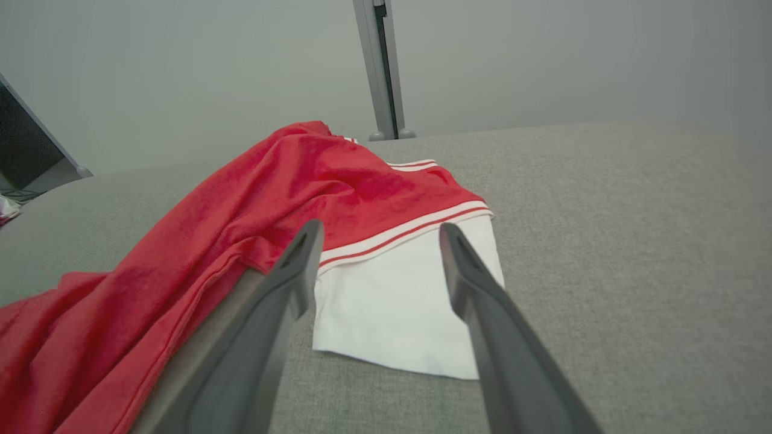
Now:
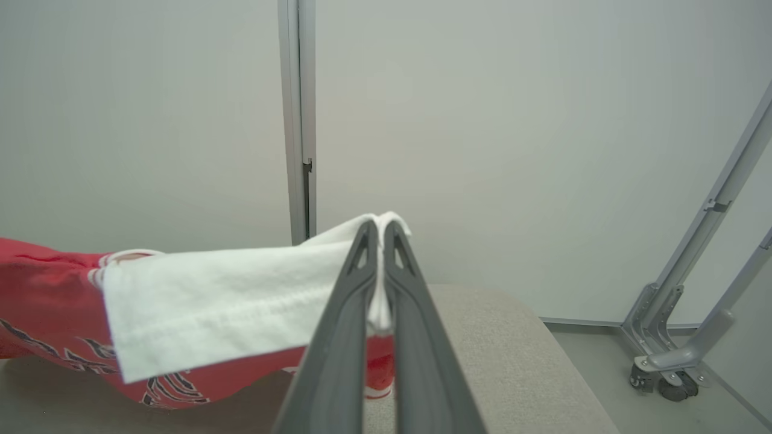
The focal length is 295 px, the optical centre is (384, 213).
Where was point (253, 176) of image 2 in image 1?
[319, 39]
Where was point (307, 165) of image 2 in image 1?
[380, 7]
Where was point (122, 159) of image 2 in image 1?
[187, 51]
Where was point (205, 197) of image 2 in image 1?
[275, 79]
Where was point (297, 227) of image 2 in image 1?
[377, 99]
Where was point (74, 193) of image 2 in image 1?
[158, 103]
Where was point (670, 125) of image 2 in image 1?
out of view
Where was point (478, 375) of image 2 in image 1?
[687, 200]
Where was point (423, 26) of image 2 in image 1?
out of view
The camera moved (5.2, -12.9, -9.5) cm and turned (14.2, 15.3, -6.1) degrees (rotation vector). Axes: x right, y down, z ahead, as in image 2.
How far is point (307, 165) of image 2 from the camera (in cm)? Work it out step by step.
Match in image 1: (380, 7)
Lens distortion: small
With the camera's turn undone = (380, 7) rotated by (-14.2, -15.3, 6.1) degrees = (321, 94)
Disparity in y = 94 − 165 = -71 px
Pixels from centre = 94 − 213 = -119 px
Depth = (focal length × move down − pixels from centre × move ahead) ÷ disparity = (295 × (-12.9) − (-119) × (-9.5)) ÷ (-71) = (-3805.5 − 1130.5) ÷ (-71) = -4936 ÷ (-71) = 69.5 cm
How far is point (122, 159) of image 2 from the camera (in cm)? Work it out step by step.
Match in image 1: (187, 51)
Lens distortion: too large to triangulate
Depth ≈ 65.9 cm
